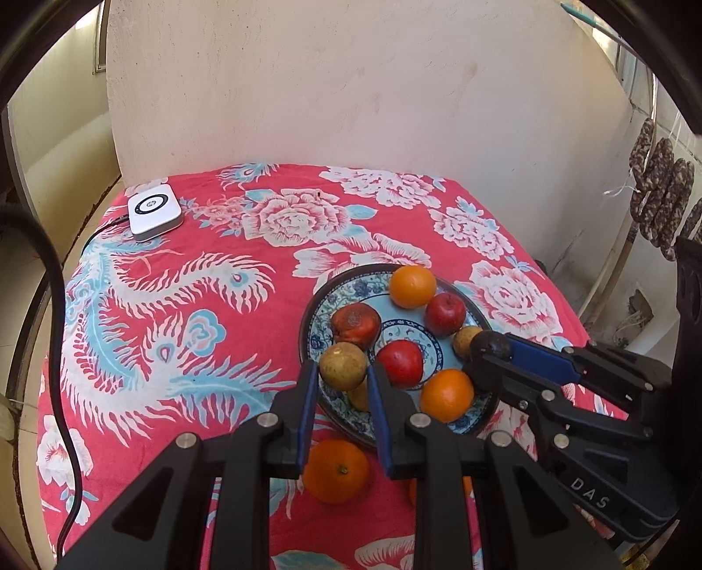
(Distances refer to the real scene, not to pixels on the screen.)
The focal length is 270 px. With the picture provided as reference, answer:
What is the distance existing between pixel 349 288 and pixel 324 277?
2.9 centimetres

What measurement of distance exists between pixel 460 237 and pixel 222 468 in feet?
1.071

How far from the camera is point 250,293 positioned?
0.199m

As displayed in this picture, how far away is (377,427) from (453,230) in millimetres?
291

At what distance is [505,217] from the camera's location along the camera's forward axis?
0.548 metres

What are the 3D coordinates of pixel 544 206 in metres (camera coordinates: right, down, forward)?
(0.569, -0.261, 0.551)

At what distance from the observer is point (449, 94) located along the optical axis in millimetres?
301

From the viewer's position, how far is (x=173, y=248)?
0.214 metres

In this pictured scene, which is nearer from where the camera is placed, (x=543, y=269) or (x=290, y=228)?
(x=290, y=228)

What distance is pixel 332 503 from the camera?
115 millimetres

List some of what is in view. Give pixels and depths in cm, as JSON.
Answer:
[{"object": "blue patterned plate", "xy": [314, 333], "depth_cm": 17.3}, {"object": "red floral cloth", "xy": [176, 307], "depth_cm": 17.8}, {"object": "tan round fruit", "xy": [342, 365], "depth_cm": 11.7}, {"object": "orange", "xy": [336, 469], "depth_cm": 10.6}]

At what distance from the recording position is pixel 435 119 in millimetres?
336

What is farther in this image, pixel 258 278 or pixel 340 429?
pixel 258 278

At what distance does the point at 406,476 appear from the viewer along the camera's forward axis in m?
0.066

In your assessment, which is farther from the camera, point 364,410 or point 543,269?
point 543,269

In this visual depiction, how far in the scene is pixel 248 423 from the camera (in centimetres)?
7.4

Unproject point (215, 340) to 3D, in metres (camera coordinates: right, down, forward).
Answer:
(-0.084, 0.027, 0.168)

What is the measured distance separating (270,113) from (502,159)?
0.443m
